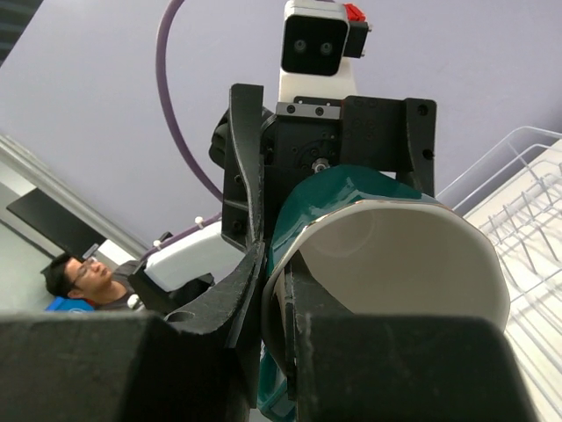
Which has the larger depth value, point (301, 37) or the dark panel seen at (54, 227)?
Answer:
dark panel seen at (54, 227)
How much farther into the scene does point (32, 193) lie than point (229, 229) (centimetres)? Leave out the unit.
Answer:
54.5
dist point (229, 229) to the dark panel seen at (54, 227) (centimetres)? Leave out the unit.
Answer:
76.3
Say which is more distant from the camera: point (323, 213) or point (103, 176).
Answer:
point (103, 176)
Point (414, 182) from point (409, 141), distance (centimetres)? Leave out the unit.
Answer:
3.2
